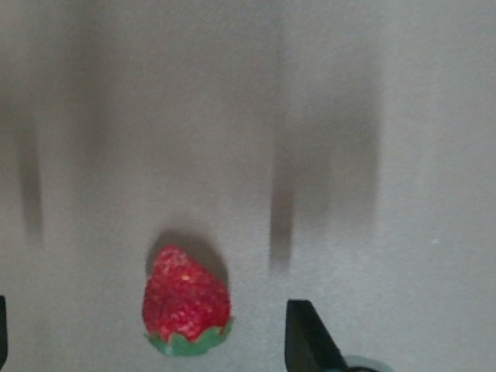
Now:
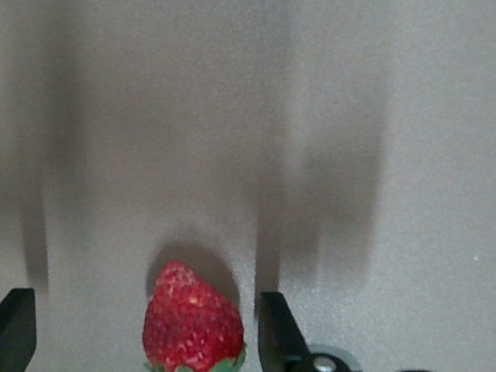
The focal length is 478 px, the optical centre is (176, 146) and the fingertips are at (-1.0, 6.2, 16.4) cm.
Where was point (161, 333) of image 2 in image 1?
[158, 305]
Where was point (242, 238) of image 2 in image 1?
[230, 225]
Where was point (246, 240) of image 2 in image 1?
[233, 225]
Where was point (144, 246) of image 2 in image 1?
[144, 231]
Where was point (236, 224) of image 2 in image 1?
[224, 212]
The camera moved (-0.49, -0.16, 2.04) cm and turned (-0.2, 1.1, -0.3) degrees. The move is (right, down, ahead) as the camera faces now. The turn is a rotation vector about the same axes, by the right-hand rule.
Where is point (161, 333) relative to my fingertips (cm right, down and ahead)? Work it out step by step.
Same point in image 1: (158, 305)
Lens distortion: small
Corrected for the turn = (158, 305) rotated by (0.2, -1.1, 0.3) degrees = (148, 303)
Parallax in y = 303 - 333 = -30 px
Pixels from centre = 303 - 146 = 157 px
Depth = (focal length · move down - pixels from centre · move ahead) / parallax = (478 · (-0.16) - 157 · 2.04) / (-30) = (-76.48 - 320.28) / (-30) = -396.76 / (-30) = 13.2 cm
Right of the camera = (x - centre x) · depth / focal length = (161 - 176) · 13.2 / 478 = -0.4 cm
Down from the camera = (y - centre y) · depth / focal length = (333 - 146) · 13.2 / 478 = 5.2 cm
Offset = (right, down, depth) - fingertips = (-0.4, 5.2, 13.2) - (-1.0, 6.2, 16.4) = (0.6, -1.0, -3.2) cm
If I closed now, would that point be between the fingertips? maybe
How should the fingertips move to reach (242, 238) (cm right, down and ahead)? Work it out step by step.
Same point in image 1: (230, 225)
Lens distortion: small
Corrected for the turn = (230, 225) rotated by (0.2, -1.1, 0.3) degrees = (220, 223)
Parallax in x = 220 - 242 = -22 px
Pixels from centre = 220 - 176 = 44 px
Depth = (focal length · move right - pixels from centre · move ahead) / parallax = (478 · (-0.49) - 44 · 2.04) / (-22) = (-234.22 - 89.76) / (-22) = -323.98 / (-22) = 14.7 cm
Right of the camera = (x - centre x) · depth / focal length = (242 - 176) · 14.7 / 478 = 2.0 cm
Down from the camera = (y - centre y) · depth / focal length = (238 - 146) · 14.7 / 478 = 2.8 cm
Offset = (right, down, depth) - fingertips = (2.0, 2.8, 14.7) - (-1.0, 6.2, 16.4) = (3.0, -3.4, -1.7) cm
If I closed now, would that point be between the fingertips? no
